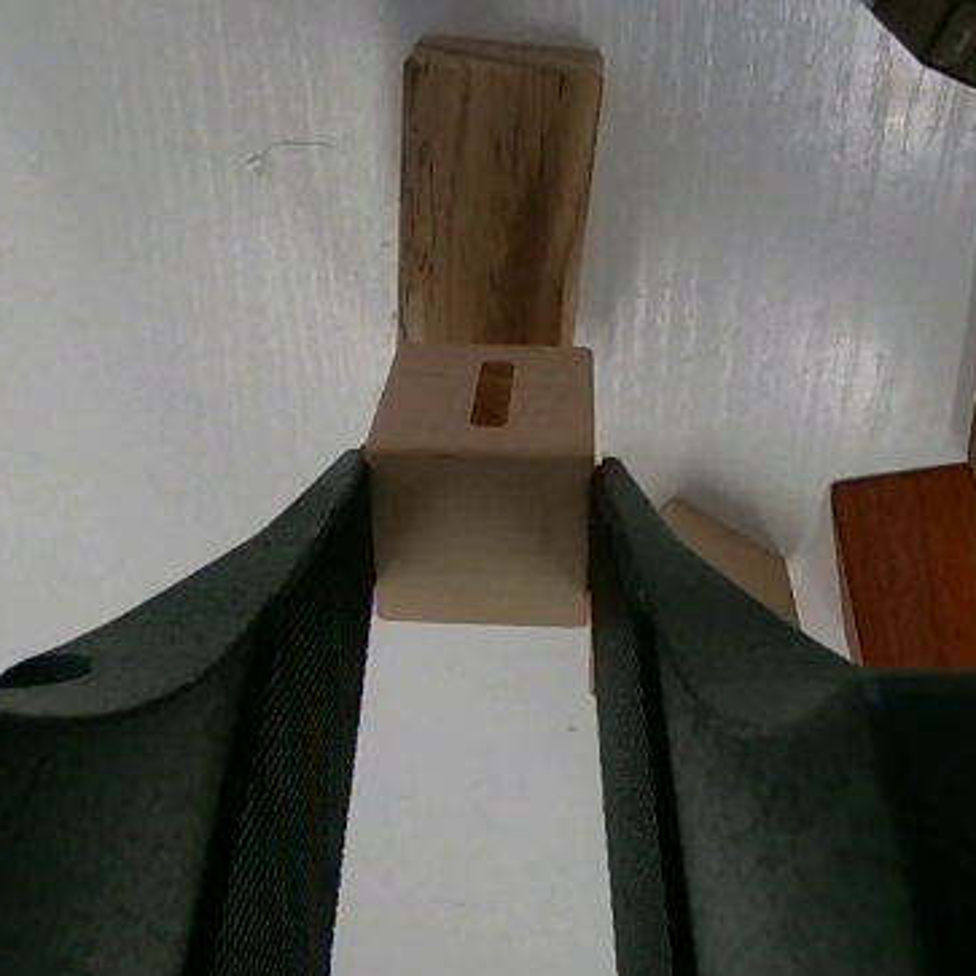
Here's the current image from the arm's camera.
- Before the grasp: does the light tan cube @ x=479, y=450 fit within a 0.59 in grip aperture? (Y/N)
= N
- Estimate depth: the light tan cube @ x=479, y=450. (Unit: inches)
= 5.2
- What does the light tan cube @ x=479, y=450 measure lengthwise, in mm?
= 39
